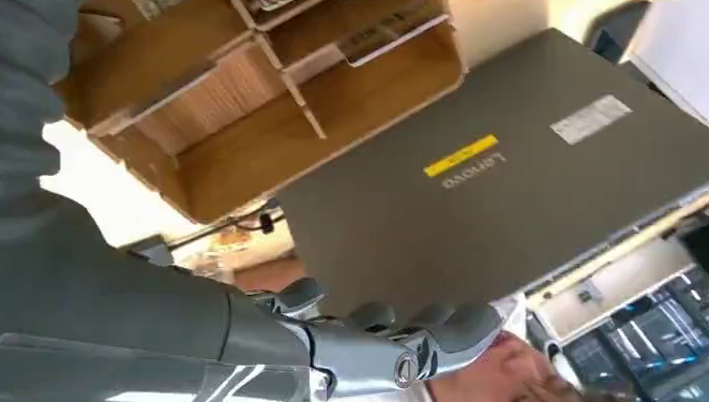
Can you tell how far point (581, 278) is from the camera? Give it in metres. 2.62 m.
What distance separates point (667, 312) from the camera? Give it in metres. 4.67 m.
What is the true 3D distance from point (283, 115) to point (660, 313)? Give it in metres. 5.61 m.
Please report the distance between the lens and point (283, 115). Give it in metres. 0.31 m.
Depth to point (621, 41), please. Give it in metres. 0.57 m.
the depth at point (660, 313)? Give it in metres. 4.71 m.
